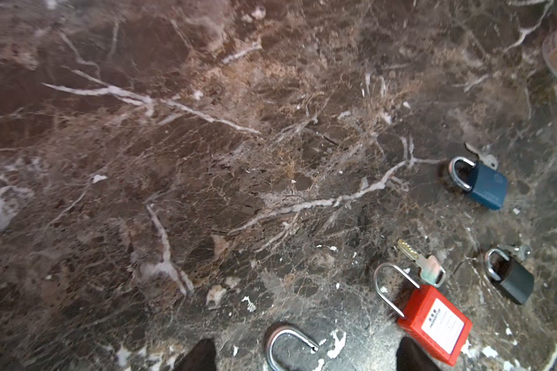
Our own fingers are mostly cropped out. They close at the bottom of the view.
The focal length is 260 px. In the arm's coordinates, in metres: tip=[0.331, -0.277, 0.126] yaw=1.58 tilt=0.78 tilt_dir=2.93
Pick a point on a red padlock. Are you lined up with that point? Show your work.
Red padlock: at (435, 326)
Going straight down, the gripper lands at: (269, 317)
Offset right in the picture ≈ 0.129 m
Offset up in the picture ≈ -0.008 m
Picture right, in the arm's axes = (cos(yaw), sin(yaw)) = (cos(1.58), sin(1.58)) = (-0.009, 1.000)
Picture up, in the arm's axes = (-sin(yaw), cos(yaw)) = (-1.000, -0.009)
Move = offset right × picture right + offset up × picture up = 0.129 × (-0.009, 1.000) + (-0.008) × (-1.000, -0.009) = (0.007, 0.129) m
Goal = tip + move = (0.331, -0.277) + (0.007, 0.129) = (0.338, -0.148) m
Distance to move = √(0.007² + 0.129²) = 0.129 m
Lined up (within 0.02 m)? 0.129 ≥ 0.02, so no
